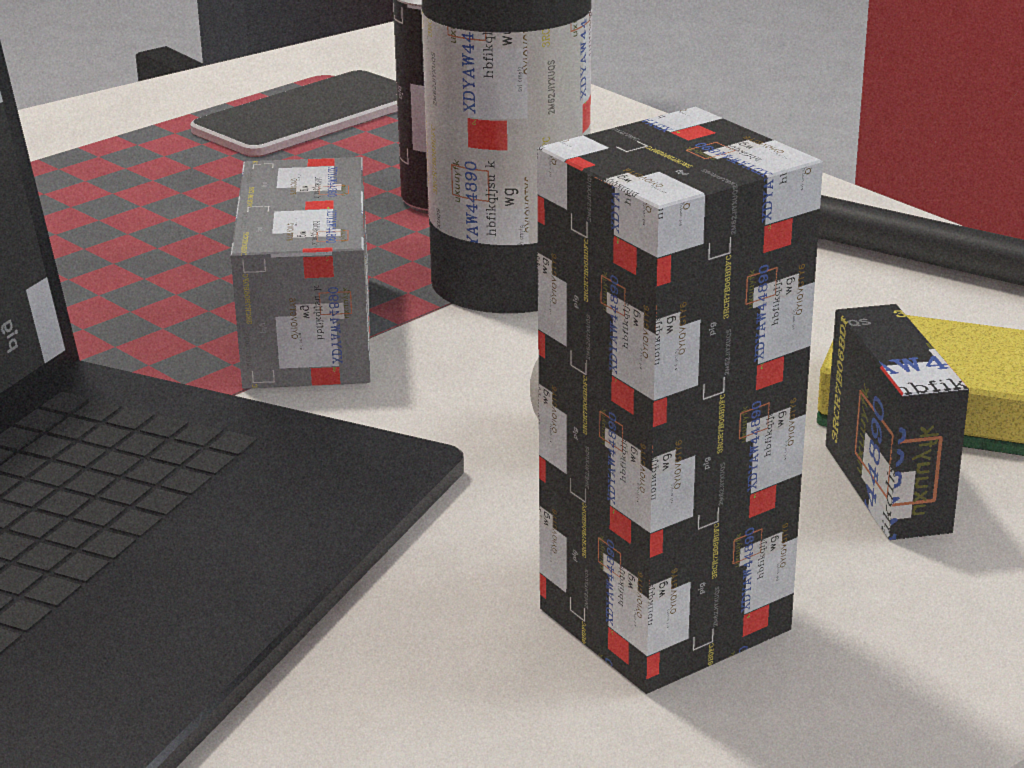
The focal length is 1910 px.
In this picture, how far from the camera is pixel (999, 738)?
700 mm
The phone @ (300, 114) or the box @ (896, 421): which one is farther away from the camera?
the phone
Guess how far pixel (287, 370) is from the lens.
946 mm
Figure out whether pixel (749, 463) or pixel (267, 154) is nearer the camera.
pixel (749, 463)
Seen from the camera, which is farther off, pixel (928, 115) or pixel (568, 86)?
pixel (928, 115)
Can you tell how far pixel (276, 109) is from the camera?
1291 mm
